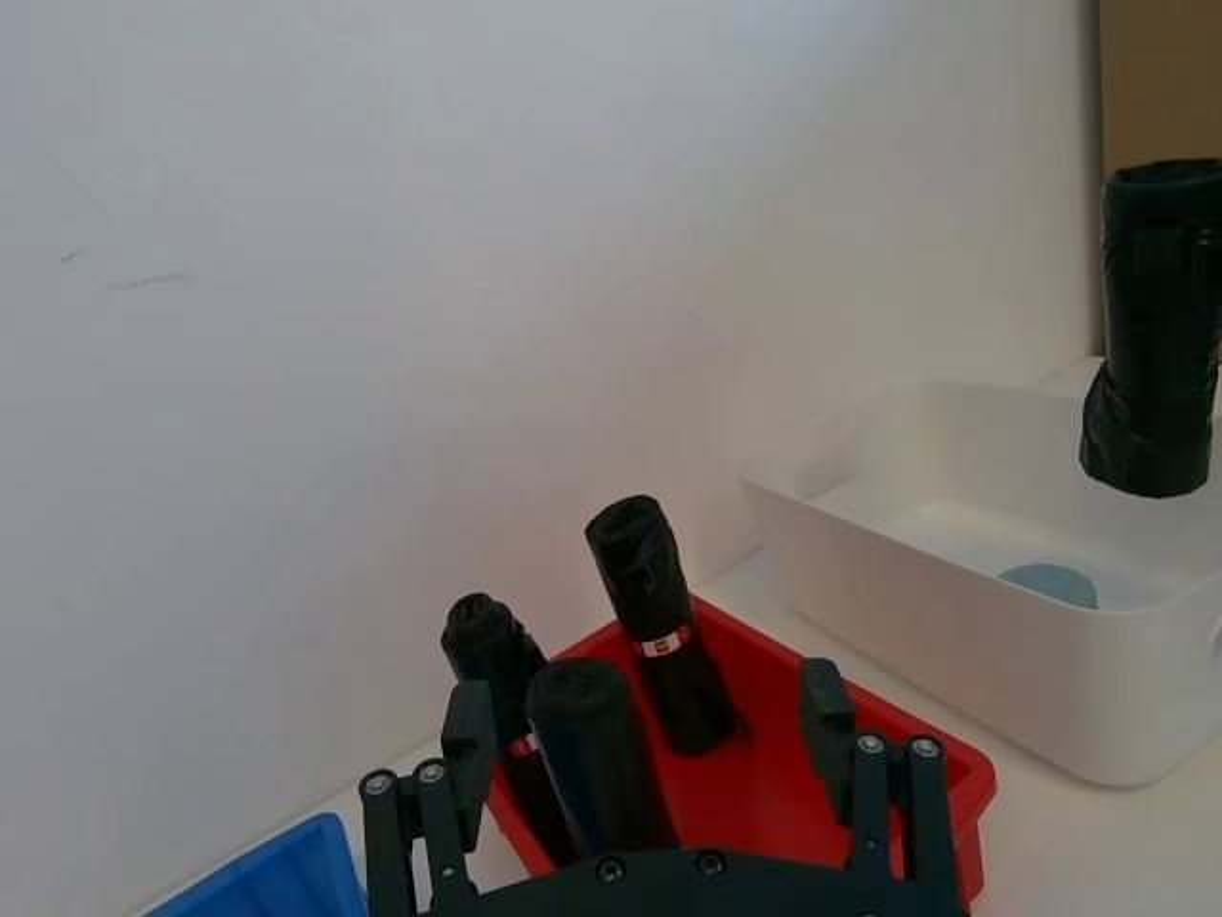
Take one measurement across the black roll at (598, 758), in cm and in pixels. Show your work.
Actual span ≈ 4.0 cm
Edges: (548, 775), (648, 742)
Span in pixels = √((648 − 548)² + (775 − 742)²) = 105 px
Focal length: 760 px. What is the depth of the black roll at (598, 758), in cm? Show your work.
Distance = focal length × actual span / span in pixels = 760 × 4.0 / 105 = 29.0 cm
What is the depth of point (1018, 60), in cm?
72.3
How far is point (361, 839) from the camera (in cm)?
47.2
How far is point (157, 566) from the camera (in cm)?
43.4
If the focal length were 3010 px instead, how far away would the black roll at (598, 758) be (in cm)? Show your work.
Distance = focal length × actual span / span in pixels = 3010 × 4.0 / 105 = 114.7 cm
